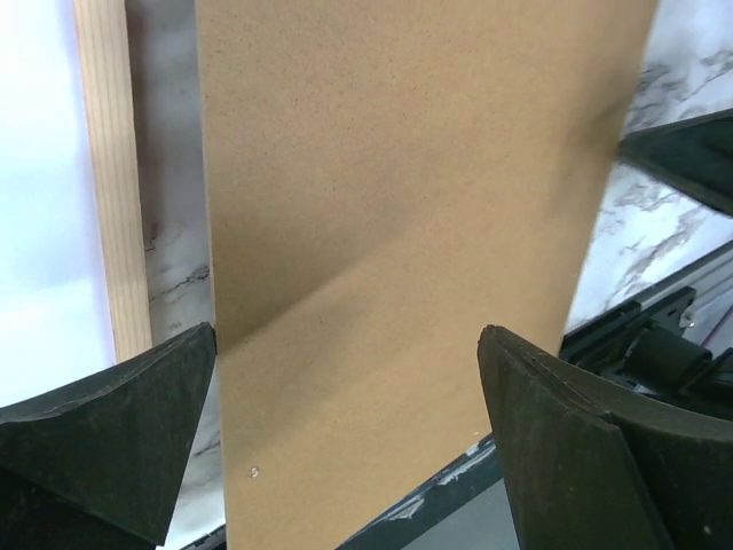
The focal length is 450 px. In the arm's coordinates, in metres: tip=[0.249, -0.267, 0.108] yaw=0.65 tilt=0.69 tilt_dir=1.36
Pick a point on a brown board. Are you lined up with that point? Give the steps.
Brown board: pixel (408, 155)
Spot straight below the gripper: (297, 288)
Offset right in the image: about 0.060 m
Offset up in the image: about 0.046 m
Image right, in the arm's axes = (cos(yaw), sin(yaw)) = (cos(0.65), sin(0.65)) = (0.796, 0.605)
Image up, in the arm's axes = (-sin(yaw), cos(yaw)) = (-0.605, 0.796)
Move = offset right * image right + offset up * image up = 0.060 * (0.796, 0.605) + 0.046 * (-0.605, 0.796) = (0.020, 0.073) m
Goal = tip + move = (0.249, -0.267) + (0.020, 0.073) = (0.269, -0.194) m
Length of the move = sqrt(0.020^2 + 0.073^2) = 0.076 m
Lined up (within 0.02 m)? 0.076 >= 0.02, so no
